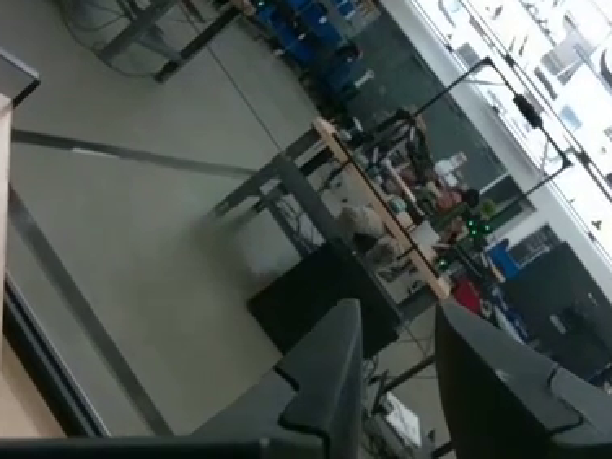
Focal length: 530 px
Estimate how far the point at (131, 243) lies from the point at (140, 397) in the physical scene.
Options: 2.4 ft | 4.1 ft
2.4 ft

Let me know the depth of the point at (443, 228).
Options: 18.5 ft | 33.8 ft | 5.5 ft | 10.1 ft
10.1 ft

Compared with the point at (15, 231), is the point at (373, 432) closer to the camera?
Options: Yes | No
No

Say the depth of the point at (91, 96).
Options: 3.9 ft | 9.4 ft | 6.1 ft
9.4 ft

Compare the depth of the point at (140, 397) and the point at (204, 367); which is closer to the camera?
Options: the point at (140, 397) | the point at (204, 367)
the point at (140, 397)

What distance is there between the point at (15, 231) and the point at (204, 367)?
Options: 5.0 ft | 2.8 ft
2.8 ft

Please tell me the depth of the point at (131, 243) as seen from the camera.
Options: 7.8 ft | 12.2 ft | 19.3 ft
7.8 ft

